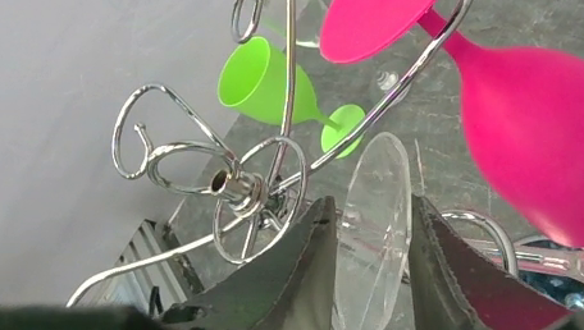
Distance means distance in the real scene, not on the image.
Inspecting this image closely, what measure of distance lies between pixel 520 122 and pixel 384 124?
43.3 centimetres

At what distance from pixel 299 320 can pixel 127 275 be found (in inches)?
36.64

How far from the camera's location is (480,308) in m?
0.072

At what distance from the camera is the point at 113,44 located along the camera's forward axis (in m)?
0.837

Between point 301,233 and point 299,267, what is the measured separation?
0.018m

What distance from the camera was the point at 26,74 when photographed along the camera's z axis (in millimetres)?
806

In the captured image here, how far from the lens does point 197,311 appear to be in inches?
3.04

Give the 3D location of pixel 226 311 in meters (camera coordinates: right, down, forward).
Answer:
(-0.008, 0.019, 0.076)

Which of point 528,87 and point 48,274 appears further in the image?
point 48,274

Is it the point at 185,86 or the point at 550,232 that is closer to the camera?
the point at 550,232

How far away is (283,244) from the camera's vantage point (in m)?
0.107

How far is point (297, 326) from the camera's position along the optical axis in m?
0.079

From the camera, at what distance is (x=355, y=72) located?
72.9cm

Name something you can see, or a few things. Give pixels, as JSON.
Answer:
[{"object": "clear wine glass", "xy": [374, 256]}, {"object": "wine glass rack", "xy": [249, 195]}]

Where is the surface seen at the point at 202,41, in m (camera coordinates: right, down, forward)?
(-0.136, -0.195, 0.894)

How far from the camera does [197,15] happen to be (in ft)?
2.860

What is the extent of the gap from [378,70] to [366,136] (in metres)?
0.091

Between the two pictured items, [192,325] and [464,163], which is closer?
[192,325]
